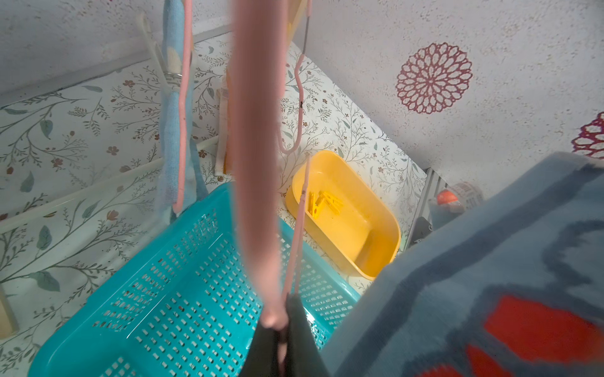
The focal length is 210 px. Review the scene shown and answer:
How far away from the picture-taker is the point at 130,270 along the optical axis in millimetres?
234

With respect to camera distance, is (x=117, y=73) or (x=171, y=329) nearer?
(x=171, y=329)

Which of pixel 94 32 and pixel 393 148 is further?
pixel 393 148

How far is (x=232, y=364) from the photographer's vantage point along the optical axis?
0.979 ft

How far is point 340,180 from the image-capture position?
488 mm

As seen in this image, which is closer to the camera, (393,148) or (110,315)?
(110,315)

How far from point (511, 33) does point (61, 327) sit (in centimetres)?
85.3

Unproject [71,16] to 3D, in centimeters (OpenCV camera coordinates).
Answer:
(-36.5, -27.3, 35.6)

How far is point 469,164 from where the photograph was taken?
639 mm

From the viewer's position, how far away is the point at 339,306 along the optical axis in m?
0.33

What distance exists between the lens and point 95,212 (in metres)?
0.31

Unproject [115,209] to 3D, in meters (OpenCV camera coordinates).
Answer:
(-0.261, 0.032, 0.321)

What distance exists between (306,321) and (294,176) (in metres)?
0.39

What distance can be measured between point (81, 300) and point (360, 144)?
2.104ft

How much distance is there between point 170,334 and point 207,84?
0.46 metres

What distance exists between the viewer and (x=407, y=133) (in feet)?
2.27

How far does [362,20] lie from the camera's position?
596 millimetres

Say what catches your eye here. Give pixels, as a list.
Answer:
- bare pink wire hanger (258, 163)
- pale clothespin (156, 55)
